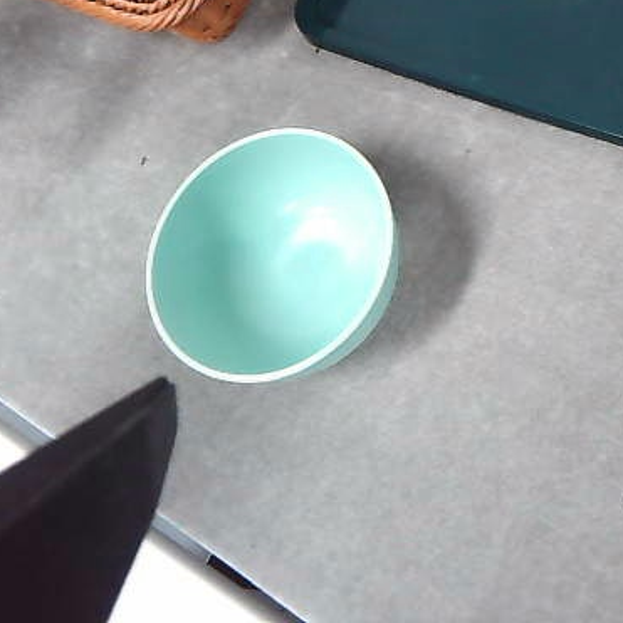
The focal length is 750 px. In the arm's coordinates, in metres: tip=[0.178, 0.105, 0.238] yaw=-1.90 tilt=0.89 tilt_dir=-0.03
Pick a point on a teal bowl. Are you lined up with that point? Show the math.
Teal bowl: at (274, 259)
Going straight down, the gripper lands at: (585, 523)
Gap right in the image ≈ -0.141 m
Gap up in the image ≈ 0.125 m
Image right, in the arm's axes = (cos(yaw), sin(yaw)) = (cos(-1.90), sin(-1.90)) = (-0.323, -0.946)
Image up, in the arm's axes = (-sin(yaw), cos(yaw)) = (0.946, -0.323)
Move = gap right × image right + gap up × image up = -0.141 × (-0.323, -0.946) + 0.125 × (0.946, -0.323) = (0.164, 0.093) m
Target = tip + move = (0.178, 0.105) + (0.164, 0.093) = (0.342, 0.198) m
Length of the move = √(0.164² + 0.093²) = 0.189 m
Lined up (within 0.02 m)? 0.189 ≥ 0.02, so no
